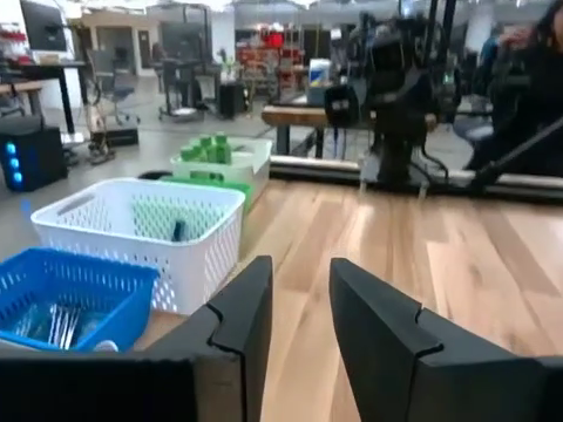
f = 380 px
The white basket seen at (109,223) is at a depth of 19.7 in.
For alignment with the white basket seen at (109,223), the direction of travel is left.
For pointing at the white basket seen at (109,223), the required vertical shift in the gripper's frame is down.
